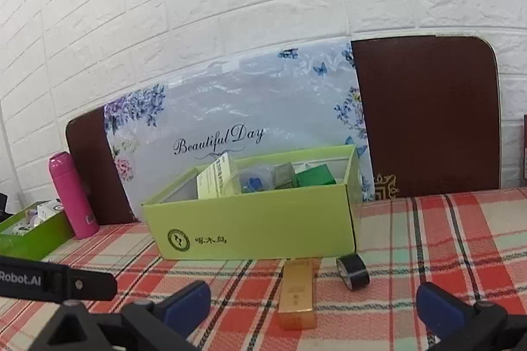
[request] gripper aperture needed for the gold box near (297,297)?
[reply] Approximately 1.3 inches.
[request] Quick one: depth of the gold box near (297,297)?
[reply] The gold box near (297,297) sits about 11.2 inches away.
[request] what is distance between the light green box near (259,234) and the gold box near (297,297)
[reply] Around 4.5 inches, point to point.
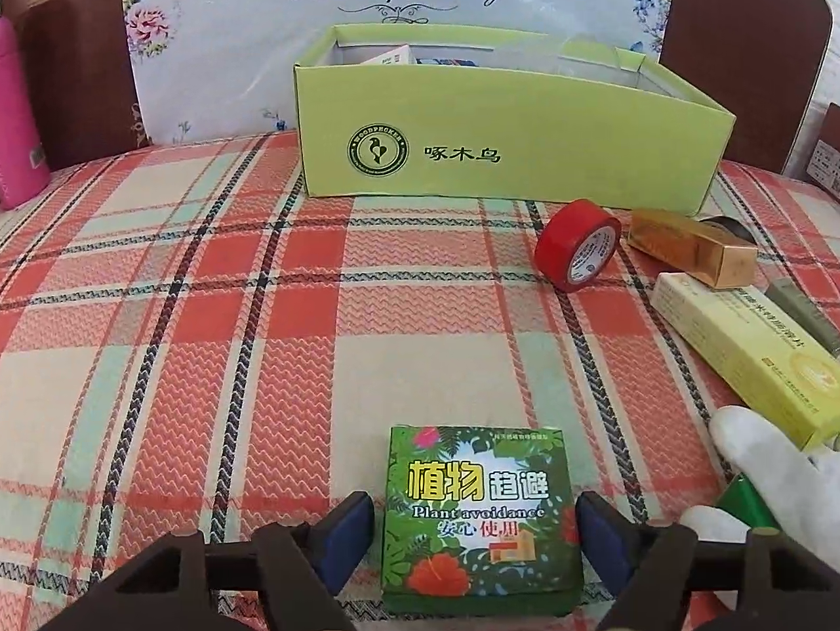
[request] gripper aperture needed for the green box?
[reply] Approximately 2.1 inches.
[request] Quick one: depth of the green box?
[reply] The green box sits about 5.2 inches away.
